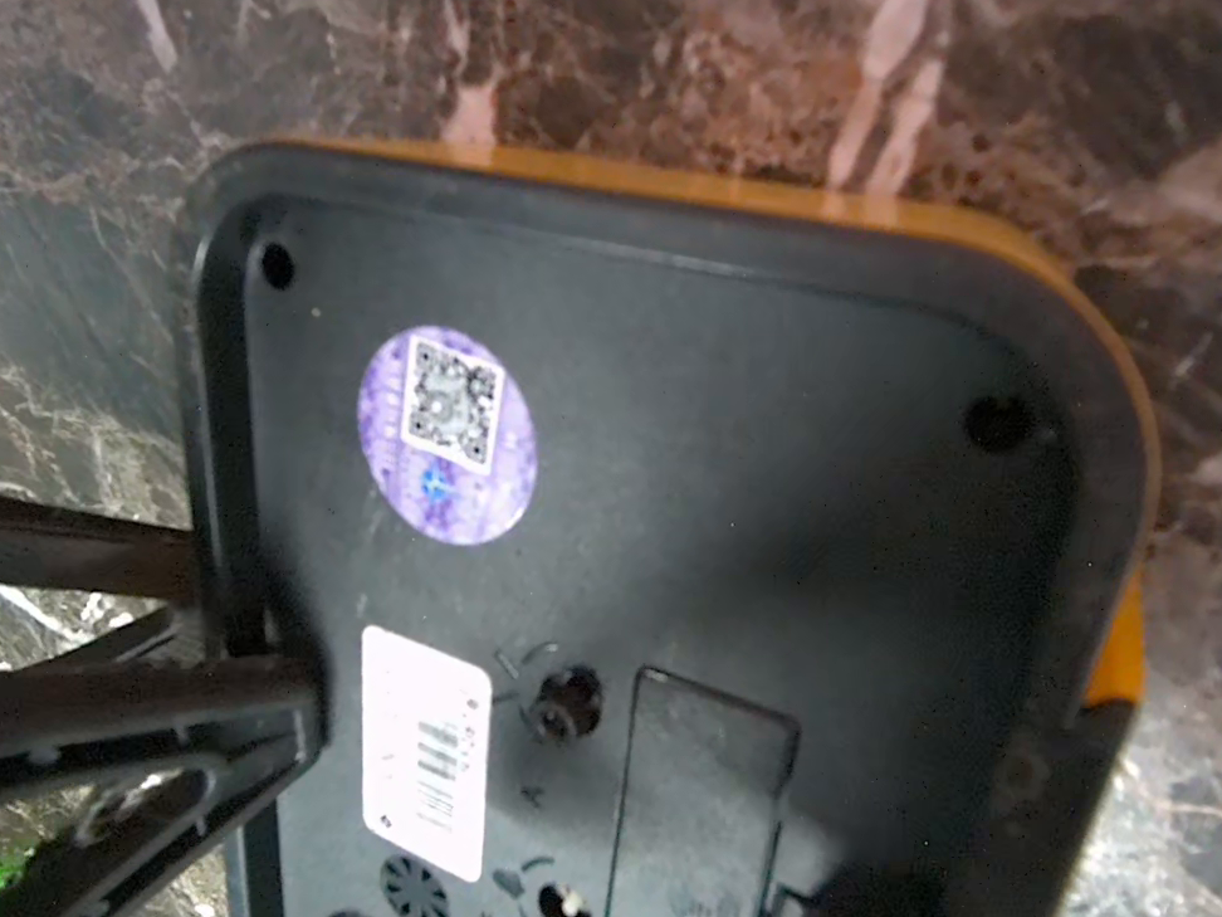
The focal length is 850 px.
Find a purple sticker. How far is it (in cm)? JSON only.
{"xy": [449, 433], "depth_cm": 9.2}
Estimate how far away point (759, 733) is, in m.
0.087
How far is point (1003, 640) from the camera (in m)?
0.073
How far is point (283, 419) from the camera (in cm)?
10.3
